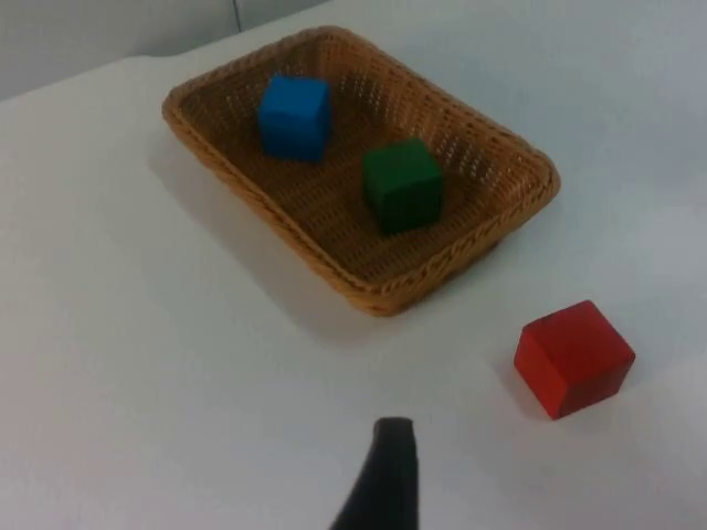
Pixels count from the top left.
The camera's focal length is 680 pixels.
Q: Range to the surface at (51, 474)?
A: 0.426 m
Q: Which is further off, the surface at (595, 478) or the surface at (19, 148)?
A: the surface at (19, 148)
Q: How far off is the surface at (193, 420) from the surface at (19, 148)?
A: 0.351 m
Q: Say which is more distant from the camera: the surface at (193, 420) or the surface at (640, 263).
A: the surface at (640, 263)
